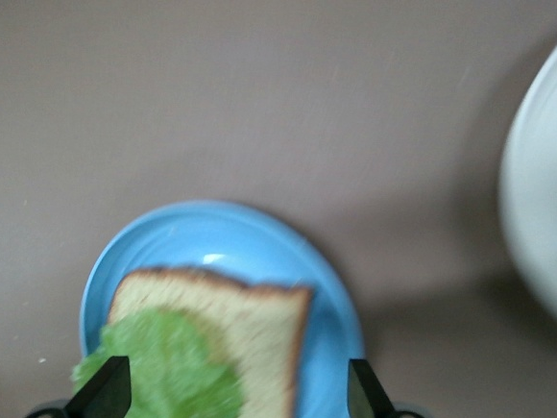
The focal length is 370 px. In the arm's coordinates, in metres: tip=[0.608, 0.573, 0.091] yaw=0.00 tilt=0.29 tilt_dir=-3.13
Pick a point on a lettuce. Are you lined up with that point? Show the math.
Lettuce: pixel (182, 413)
Where the gripper would land: (281, 316)
Gap right in the image ≈ -0.058 m
Gap up in the image ≈ -0.061 m
Image right, in the arm's axes = (cos(yaw), sin(yaw)) = (cos(0.00), sin(0.00)) = (1.000, 0.000)
Image up, in the arm's axes = (-sin(yaw), cos(yaw)) = (0.000, 1.000)
Move = gap right × image right + gap up × image up = -0.058 × (1.000, 0.000) + (-0.061) × (0.000, 1.000) = (-0.058, -0.061) m
New position = tip + move = (0.608, 0.573) + (-0.058, -0.061) = (0.550, 0.512) m
Length of the move = √((-0.058)² + (-0.061)²) = 0.084 m
Lined up (within 0.02 m)? 0.084 ≥ 0.02, so no
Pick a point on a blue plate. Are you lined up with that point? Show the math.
Blue plate: pixel (231, 239)
Where the gripper would land: (281, 316)
Gap right in the image ≈ -0.035 m
Gap up in the image ≈ 0.045 m
Image right, in the arm's axes = (cos(yaw), sin(yaw)) = (cos(0.00), sin(0.00)) = (1.000, 0.000)
Image up, in the arm's axes = (-sin(yaw), cos(yaw)) = (0.000, 1.000)
Move = gap right × image right + gap up × image up = -0.035 × (1.000, 0.000) + 0.045 × (0.000, 1.000) = (-0.035, 0.045) m
New position = tip + move = (0.608, 0.573) + (-0.035, 0.045) = (0.573, 0.618) m
Length of the move = √((-0.035)² + 0.045²) = 0.057 m
Lined up (within 0.02 m)? 0.057 ≥ 0.02, so no
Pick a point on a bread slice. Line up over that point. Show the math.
Bread slice: pixel (261, 319)
Where the gripper would land: (281, 316)
Gap right in the image ≈ -0.012 m
Gap up in the image ≈ -0.004 m
Image right, in the arm's axes = (cos(yaw), sin(yaw)) = (cos(0.00), sin(0.00)) = (1.000, 0.000)
Image up, in the arm's axes = (-sin(yaw), cos(yaw)) = (0.000, 1.000)
Move = gap right × image right + gap up × image up = -0.012 × (1.000, 0.000) + (-0.004) × (0.000, 1.000) = (-0.012, -0.004) m
New position = tip + move = (0.608, 0.573) + (-0.012, -0.004) = (0.596, 0.569) m
Length of the move = √((-0.012)² + (-0.004)²) = 0.013 m
Already lined up (within 0.02 m)? 0.013 < 0.02, so yes
